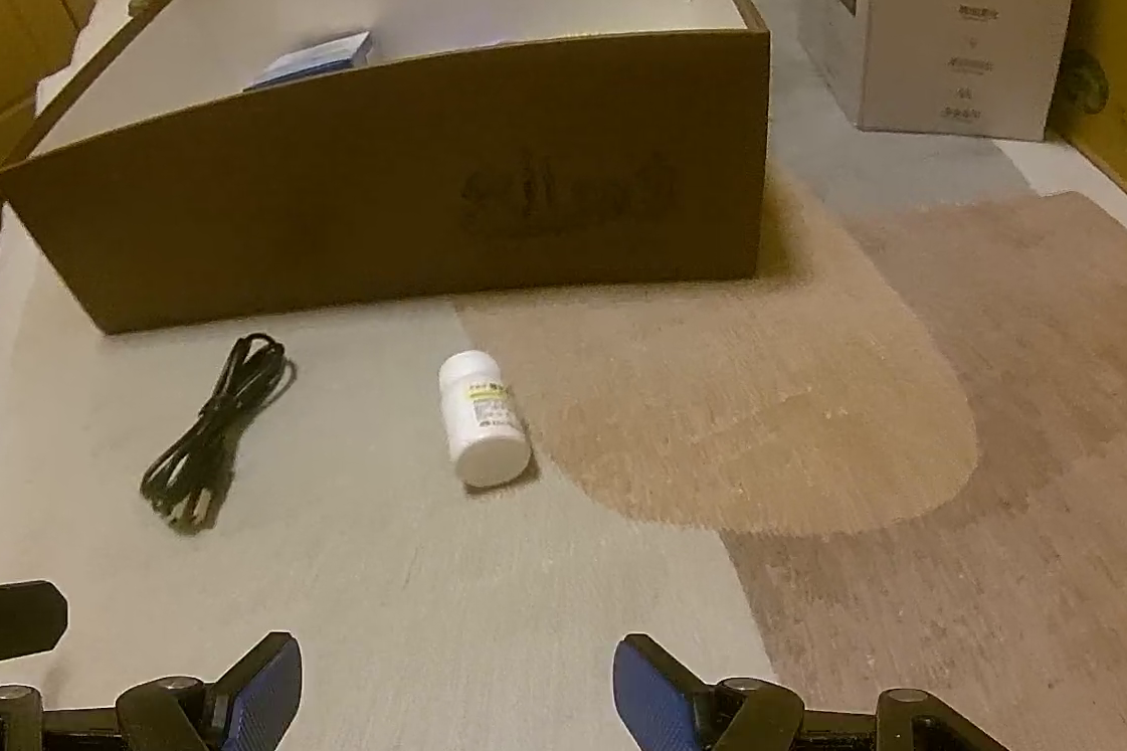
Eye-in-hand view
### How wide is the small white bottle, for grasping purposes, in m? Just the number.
0.025

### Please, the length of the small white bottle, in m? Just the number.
0.051

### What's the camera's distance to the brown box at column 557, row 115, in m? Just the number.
0.251

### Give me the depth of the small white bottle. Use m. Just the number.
0.261

